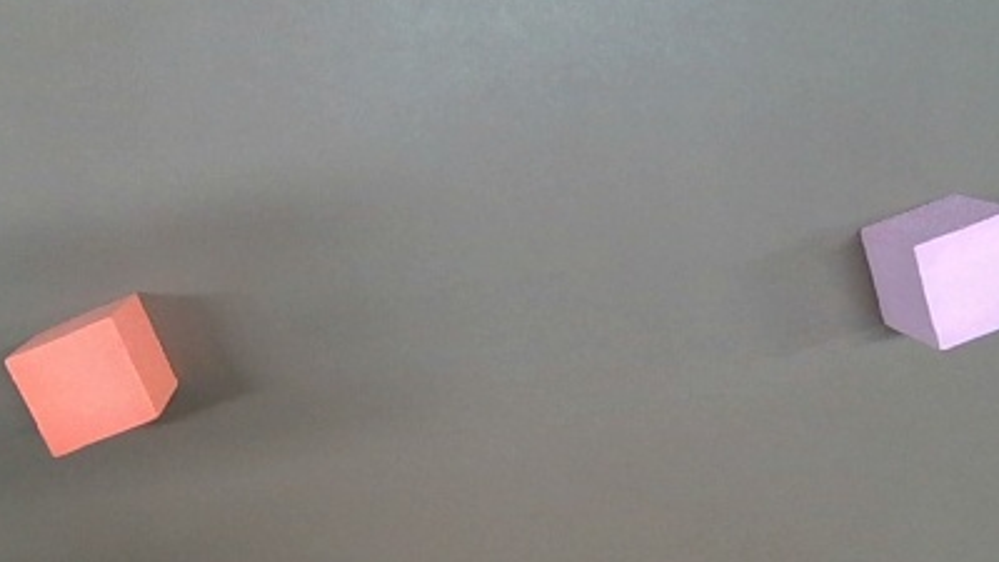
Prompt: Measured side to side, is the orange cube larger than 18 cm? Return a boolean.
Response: False

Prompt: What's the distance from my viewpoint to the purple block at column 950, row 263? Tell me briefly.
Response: I'd say 50.6 cm.

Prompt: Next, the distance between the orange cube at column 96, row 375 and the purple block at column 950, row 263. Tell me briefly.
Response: roughly 45.1 cm

